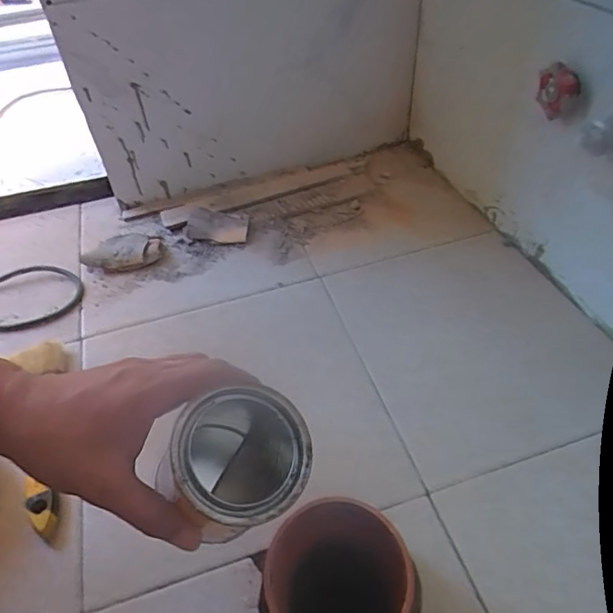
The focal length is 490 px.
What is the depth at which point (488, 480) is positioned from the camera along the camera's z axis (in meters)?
0.430

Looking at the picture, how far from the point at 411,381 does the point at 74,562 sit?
13.49 inches

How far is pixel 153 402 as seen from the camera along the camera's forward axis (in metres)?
0.296

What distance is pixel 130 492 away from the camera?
0.283 metres

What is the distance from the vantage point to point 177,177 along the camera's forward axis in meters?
0.736

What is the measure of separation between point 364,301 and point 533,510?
0.901 ft

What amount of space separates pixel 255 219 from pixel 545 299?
0.394 meters

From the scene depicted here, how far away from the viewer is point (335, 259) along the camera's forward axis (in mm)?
642

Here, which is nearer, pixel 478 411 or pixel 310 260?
pixel 478 411

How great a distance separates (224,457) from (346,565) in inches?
4.83

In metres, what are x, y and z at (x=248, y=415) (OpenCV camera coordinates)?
(-0.045, 0.086, 0.388)

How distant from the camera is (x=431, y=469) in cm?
44.2

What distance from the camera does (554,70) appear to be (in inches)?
17.88

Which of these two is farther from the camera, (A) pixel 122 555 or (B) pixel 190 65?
(B) pixel 190 65

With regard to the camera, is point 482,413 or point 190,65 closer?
point 482,413

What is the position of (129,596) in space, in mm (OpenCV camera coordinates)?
(-140, 230, 391)

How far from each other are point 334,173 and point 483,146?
0.748ft

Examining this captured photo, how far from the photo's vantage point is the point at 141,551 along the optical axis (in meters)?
0.410

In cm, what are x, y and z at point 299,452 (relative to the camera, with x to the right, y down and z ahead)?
(-0.4, 9.0, 30.4)

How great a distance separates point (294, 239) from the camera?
677 millimetres

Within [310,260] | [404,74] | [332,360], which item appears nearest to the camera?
[332,360]

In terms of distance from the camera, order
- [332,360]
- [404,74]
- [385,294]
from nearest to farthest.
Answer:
[332,360] < [385,294] < [404,74]

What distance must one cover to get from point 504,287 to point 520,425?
17.3cm
